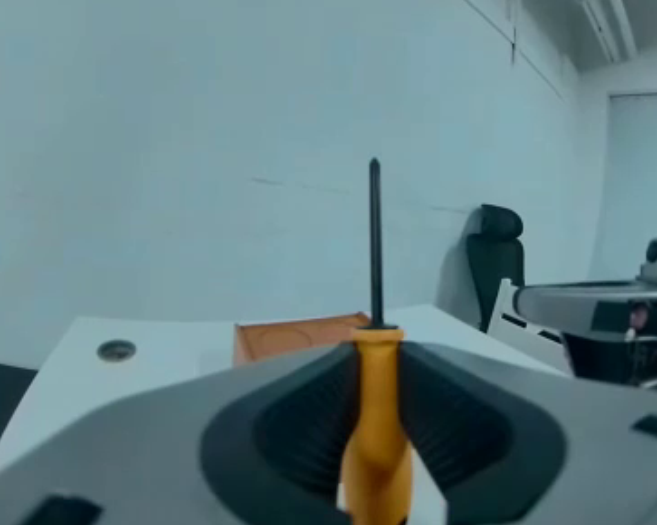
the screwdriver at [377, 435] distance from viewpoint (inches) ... 4.4
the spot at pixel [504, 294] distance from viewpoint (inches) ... 32.4
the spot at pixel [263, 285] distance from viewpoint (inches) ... 33.3
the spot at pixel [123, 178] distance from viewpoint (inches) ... 23.6
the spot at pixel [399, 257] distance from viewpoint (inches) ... 41.8
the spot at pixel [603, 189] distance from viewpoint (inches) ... 64.6
